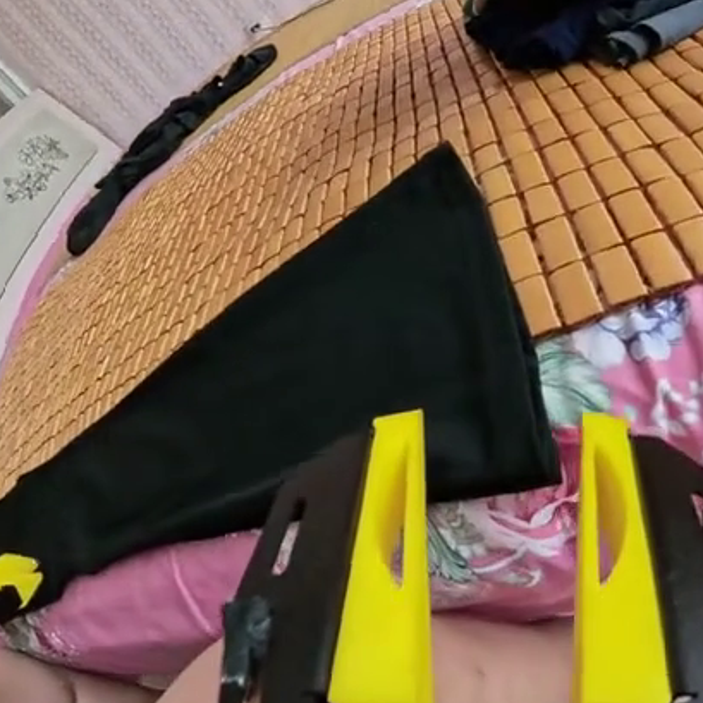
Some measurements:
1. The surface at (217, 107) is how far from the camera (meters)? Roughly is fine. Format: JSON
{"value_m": 1.33}
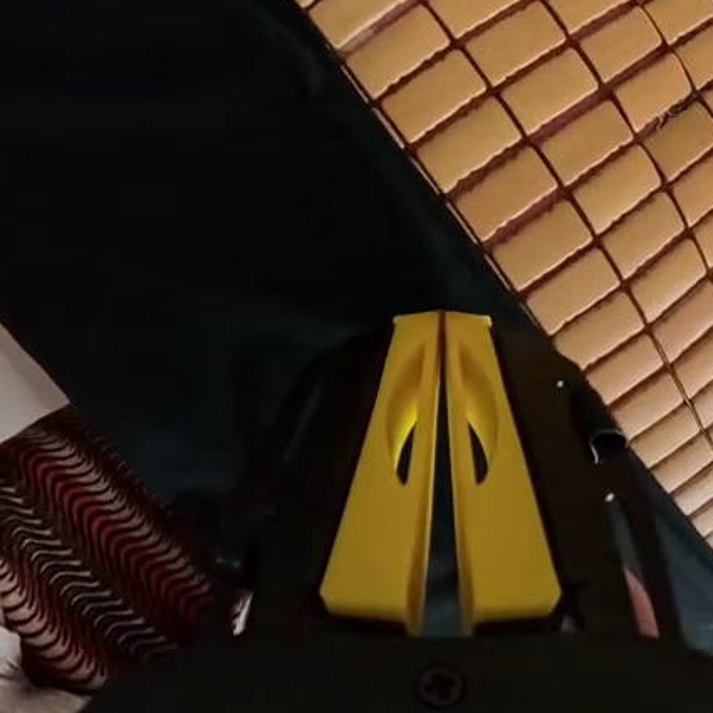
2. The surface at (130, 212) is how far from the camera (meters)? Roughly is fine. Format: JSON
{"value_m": 0.18}
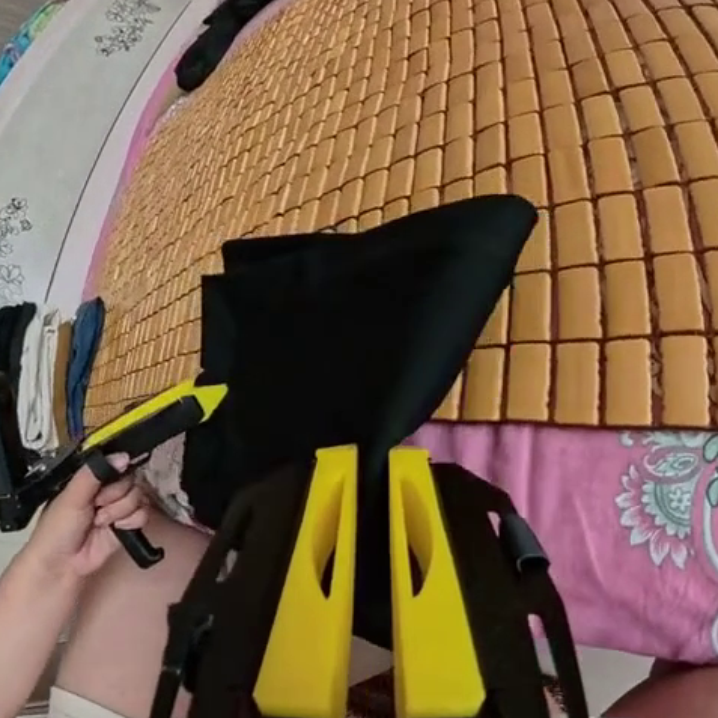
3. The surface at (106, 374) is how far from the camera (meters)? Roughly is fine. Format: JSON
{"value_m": 0.74}
